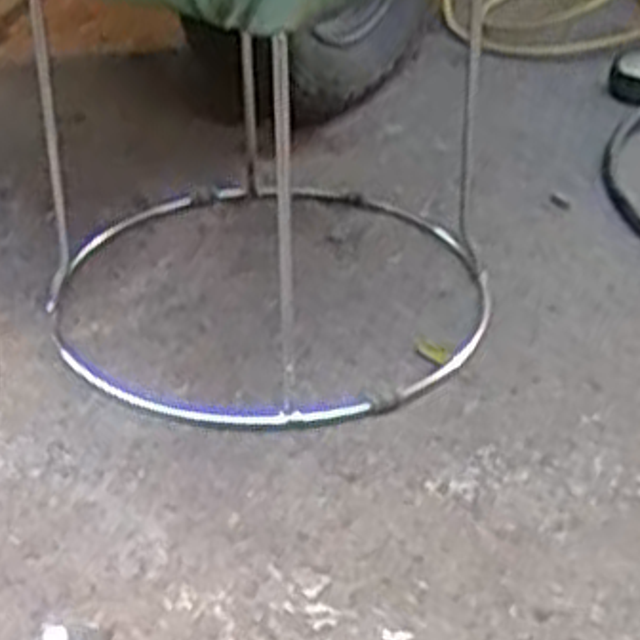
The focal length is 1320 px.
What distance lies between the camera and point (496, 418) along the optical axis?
91.1cm

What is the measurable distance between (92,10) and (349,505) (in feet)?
2.46

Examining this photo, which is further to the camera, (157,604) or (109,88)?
(109,88)

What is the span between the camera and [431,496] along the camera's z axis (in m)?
0.85

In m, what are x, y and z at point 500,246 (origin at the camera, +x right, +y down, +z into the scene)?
(0.142, -0.058, 1.063)

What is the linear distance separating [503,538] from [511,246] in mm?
315

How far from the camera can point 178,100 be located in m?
1.28

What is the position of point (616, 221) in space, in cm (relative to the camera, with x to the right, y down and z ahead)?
(24.0, -8.0, 110.2)

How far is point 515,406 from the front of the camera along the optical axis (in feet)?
3.04

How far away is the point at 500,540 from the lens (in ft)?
2.69

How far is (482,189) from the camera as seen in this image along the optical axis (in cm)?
109.4

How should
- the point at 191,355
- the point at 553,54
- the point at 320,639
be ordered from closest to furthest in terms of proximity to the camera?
the point at 320,639
the point at 191,355
the point at 553,54

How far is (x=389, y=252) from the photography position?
107.9 cm

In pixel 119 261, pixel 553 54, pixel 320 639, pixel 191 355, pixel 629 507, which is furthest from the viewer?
pixel 553 54

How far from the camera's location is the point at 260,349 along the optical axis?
3.191 ft

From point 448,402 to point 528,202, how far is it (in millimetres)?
278

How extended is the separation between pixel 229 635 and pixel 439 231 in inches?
17.25

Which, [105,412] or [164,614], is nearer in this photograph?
[164,614]

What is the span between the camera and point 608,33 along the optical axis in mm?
1355

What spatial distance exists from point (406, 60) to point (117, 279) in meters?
0.42

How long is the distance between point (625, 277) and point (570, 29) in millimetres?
476

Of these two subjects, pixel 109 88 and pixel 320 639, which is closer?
pixel 320 639

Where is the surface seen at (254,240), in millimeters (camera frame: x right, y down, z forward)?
(-54, -65, 1086)
